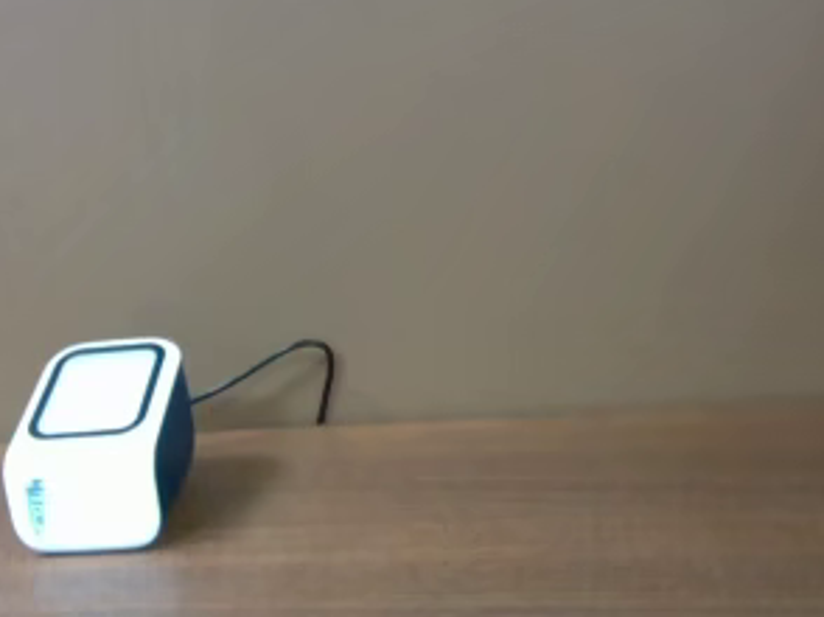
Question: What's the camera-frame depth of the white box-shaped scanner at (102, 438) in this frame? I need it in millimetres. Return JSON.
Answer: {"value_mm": 504}

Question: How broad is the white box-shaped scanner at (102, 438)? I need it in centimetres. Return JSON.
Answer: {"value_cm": 10.4}

